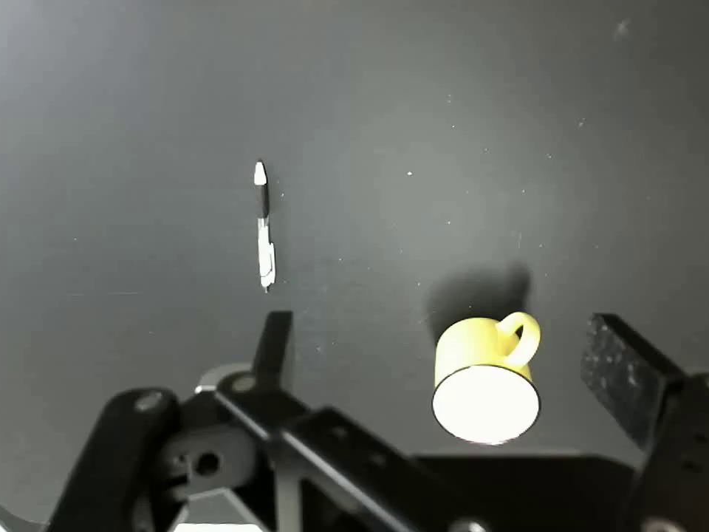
Input: Estimate the distance from the camera to the yellow cup seen at (467,347). Measure in metres. Roughly is fine.
Output: Somewhere near 0.50 m.
Input: Compute the norm of the vector from the yellow cup seen at (467,347) to the spot at (200,451). Measure in metres. Roughly is fine.
Output: Around 0.42 m, point to point.
Input: i need the depth for the spot at (707,312)
Measure in metres. Roughly is fine.
Output: Depth: 0.51 m.
Input: 1 m: is the spot at (651,191) farther than that from the camera? Answer yes or no.
Output: no
Input: What's the depth to the spot at (559,72) in metres? Roughly is fine.
Output: Roughly 0.43 m from the viewpoint.
Input: Does the spot at (461,337) lie beyond 0.2 m of the camera? Answer yes or no.
Output: yes
Input: At what distance from the camera does the spot at (689,302) appear in metres? Roughly is fine.
Output: Close to 0.51 m.
Input: When you look at this photo, can you tell me which of the two, the spot at (649,324) or the spot at (200,451), is positioned farther away from the camera that took it?
Output: Farther: the spot at (649,324)
